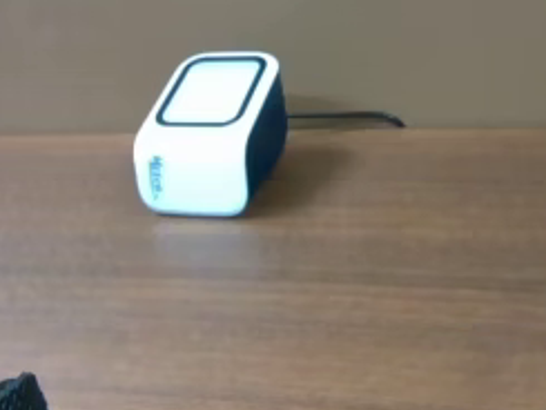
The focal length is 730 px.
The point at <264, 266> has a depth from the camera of 47.8cm.
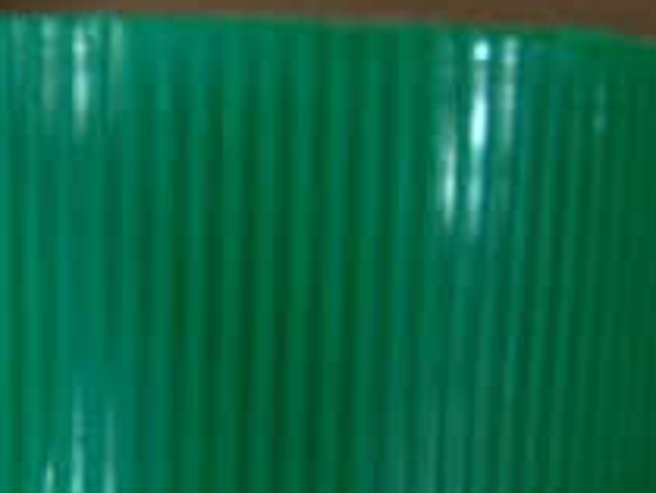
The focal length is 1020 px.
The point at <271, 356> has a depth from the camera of 5.3cm.
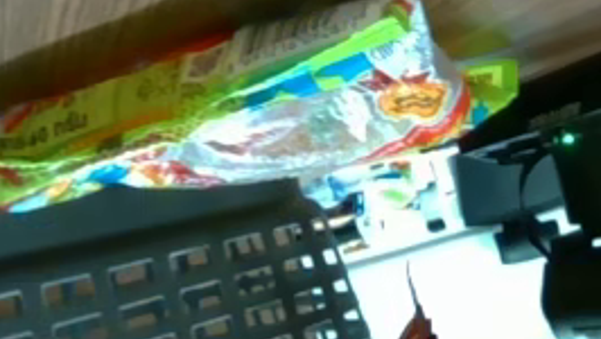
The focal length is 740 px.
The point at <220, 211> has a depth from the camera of 46.4cm.
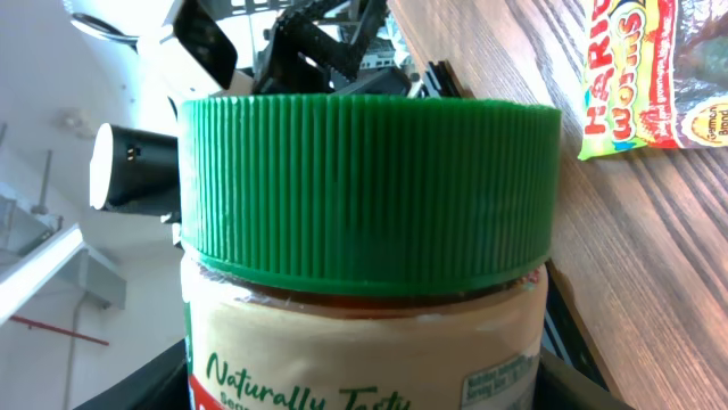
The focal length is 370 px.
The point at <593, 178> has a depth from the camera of 26.5cm.
